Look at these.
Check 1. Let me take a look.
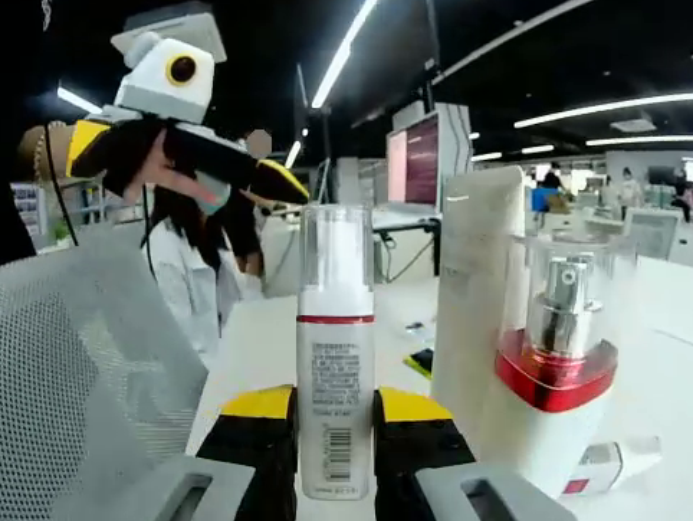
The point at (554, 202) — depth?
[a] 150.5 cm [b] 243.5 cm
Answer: [b] 243.5 cm
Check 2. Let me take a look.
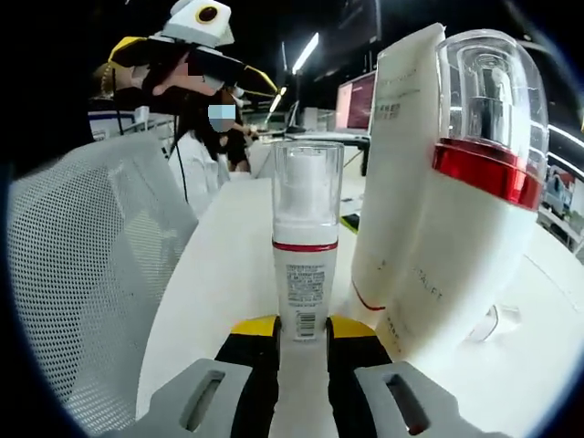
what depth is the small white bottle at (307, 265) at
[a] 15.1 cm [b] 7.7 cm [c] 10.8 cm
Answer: [b] 7.7 cm
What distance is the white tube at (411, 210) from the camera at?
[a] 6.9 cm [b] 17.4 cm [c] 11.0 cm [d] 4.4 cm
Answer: [a] 6.9 cm
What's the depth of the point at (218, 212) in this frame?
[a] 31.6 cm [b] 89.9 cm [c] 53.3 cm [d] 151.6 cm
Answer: [a] 31.6 cm
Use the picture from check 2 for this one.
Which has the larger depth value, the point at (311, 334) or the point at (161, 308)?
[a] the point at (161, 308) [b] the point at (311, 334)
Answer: [a] the point at (161, 308)
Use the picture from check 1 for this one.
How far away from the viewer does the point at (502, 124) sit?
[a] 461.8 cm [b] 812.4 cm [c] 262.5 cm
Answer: [a] 461.8 cm
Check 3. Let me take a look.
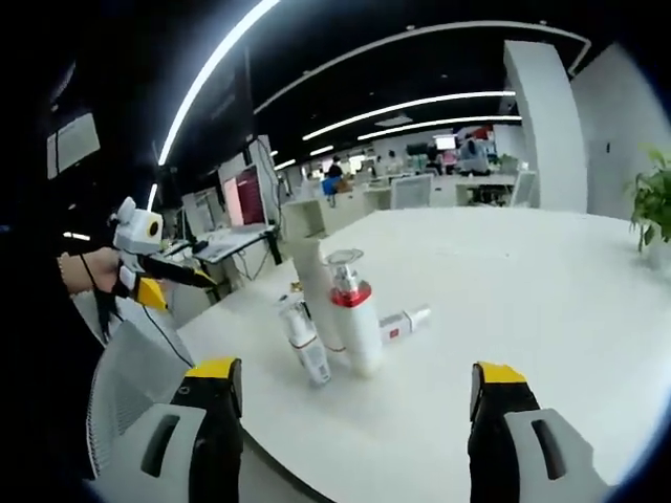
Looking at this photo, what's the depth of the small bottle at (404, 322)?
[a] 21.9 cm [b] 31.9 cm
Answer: [b] 31.9 cm
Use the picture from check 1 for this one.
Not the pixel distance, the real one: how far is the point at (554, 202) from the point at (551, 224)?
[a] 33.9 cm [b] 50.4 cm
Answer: [a] 33.9 cm
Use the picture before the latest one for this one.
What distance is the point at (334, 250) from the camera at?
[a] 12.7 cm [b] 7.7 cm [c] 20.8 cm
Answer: [b] 7.7 cm
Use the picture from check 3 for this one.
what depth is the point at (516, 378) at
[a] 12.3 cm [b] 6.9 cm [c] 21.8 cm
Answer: [b] 6.9 cm
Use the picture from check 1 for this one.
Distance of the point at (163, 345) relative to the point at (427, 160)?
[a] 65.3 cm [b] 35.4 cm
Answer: [a] 65.3 cm
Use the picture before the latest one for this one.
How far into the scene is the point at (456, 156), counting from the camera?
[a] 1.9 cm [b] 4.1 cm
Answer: [b] 4.1 cm
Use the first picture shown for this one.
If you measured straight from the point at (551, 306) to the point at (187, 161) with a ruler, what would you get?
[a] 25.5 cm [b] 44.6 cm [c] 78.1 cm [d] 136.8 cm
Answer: [a] 25.5 cm
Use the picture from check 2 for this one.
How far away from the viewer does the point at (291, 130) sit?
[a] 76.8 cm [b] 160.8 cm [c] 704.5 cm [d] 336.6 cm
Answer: [a] 76.8 cm
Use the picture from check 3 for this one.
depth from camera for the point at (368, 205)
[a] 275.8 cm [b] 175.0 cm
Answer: [a] 275.8 cm
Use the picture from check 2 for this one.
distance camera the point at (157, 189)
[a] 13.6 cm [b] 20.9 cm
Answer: [b] 20.9 cm
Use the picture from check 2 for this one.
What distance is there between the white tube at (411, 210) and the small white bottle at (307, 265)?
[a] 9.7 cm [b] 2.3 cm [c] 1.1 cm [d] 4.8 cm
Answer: [d] 4.8 cm
